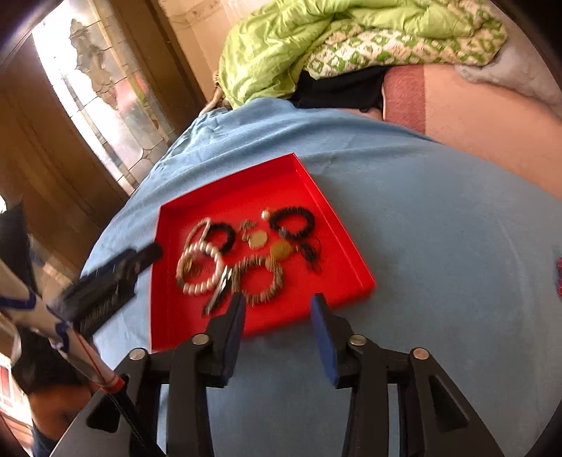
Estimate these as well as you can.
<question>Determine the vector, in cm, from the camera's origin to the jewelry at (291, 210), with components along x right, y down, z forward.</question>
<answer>(1.9, -4.2, 27.8)</answer>
